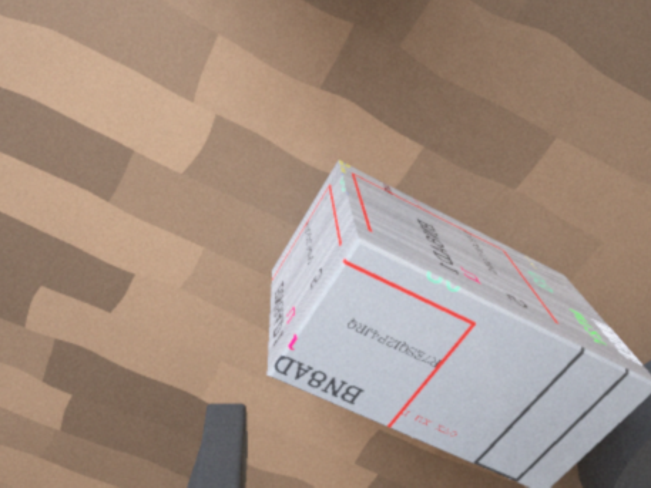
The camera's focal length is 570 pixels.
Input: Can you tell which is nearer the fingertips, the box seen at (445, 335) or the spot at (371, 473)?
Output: the box seen at (445, 335)
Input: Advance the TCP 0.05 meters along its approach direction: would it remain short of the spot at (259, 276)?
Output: yes
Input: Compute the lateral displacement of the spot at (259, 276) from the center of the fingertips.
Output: 0.052 meters left
